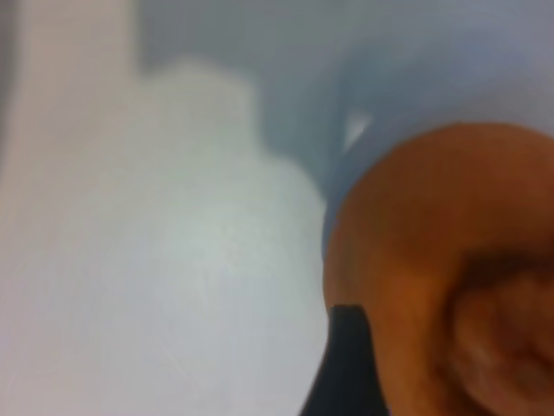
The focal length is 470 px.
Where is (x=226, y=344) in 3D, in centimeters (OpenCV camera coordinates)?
(-2.1, 5.8, 20.0)

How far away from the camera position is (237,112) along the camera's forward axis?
0.568 feet

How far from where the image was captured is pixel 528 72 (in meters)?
0.171

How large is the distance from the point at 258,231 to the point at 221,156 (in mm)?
34

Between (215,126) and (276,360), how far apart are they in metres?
0.103

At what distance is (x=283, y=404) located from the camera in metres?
0.209

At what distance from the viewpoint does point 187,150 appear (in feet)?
0.581

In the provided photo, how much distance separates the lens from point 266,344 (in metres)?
0.202

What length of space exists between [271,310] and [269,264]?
2.1 centimetres

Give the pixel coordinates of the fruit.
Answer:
(448, 268)

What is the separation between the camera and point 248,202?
0.185 m

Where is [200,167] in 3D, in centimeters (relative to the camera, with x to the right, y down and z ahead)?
(-3.0, -1.6, 18.0)

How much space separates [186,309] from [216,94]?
89mm

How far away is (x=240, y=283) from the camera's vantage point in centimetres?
19.4

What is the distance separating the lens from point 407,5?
16.4 centimetres
